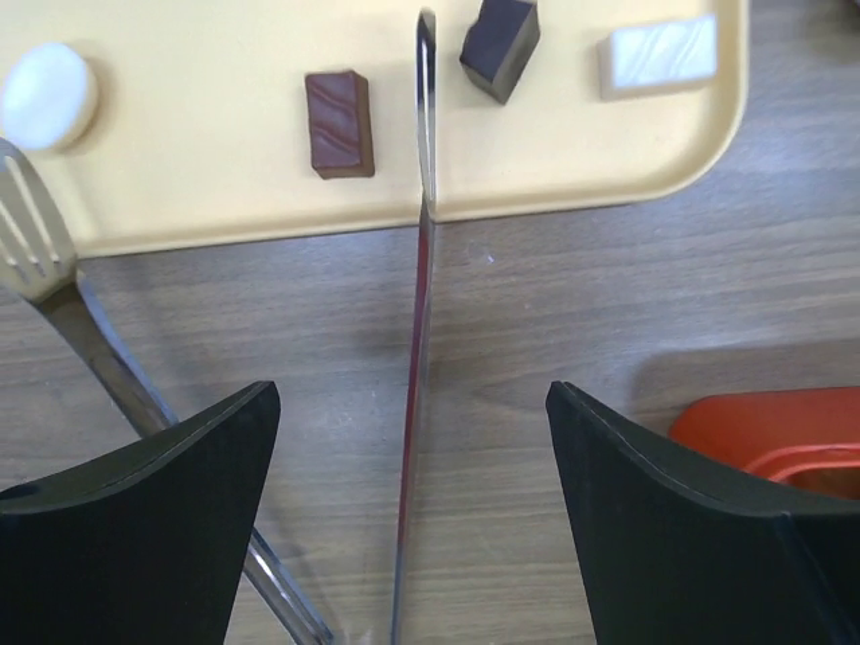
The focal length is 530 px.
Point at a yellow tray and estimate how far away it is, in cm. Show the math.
Location: (192, 157)
Edge pixels: (93, 128), (735, 128)
Size in the image = 735 − 93 = 642 px
Real size ≈ 23.7 cm
Depth = focal length × real size / size in the image = 530 × 23.7 / 642 = 19.6 cm
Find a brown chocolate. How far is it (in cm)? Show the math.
Location: (339, 97)
Edge pixels: (336, 72), (343, 177)
Size in the image = √((343 − 336)² + (177 − 72)²) = 105 px
Real size ≈ 3.4 cm
Depth = focal length × real size / size in the image = 530 × 3.4 / 105 = 17.2 cm
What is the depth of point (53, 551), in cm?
6.2
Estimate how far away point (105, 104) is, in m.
0.20
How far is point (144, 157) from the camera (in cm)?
20.4
